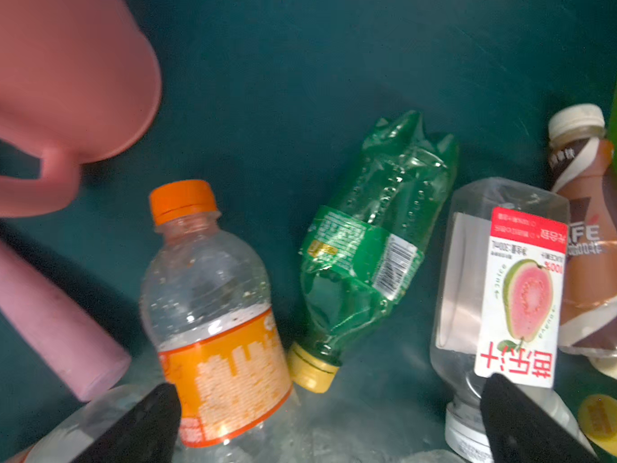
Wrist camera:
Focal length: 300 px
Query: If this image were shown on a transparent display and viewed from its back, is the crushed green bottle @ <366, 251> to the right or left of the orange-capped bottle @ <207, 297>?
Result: Left
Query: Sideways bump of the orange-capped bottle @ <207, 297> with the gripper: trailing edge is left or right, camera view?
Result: Right
